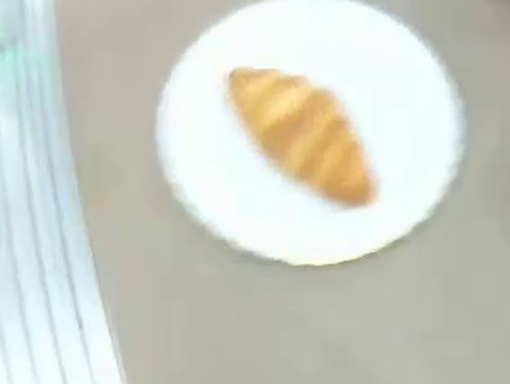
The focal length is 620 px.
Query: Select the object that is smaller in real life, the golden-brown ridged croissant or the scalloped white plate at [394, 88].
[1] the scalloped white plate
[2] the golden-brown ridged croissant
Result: 2
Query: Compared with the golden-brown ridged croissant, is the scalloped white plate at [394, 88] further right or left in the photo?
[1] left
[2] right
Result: 2
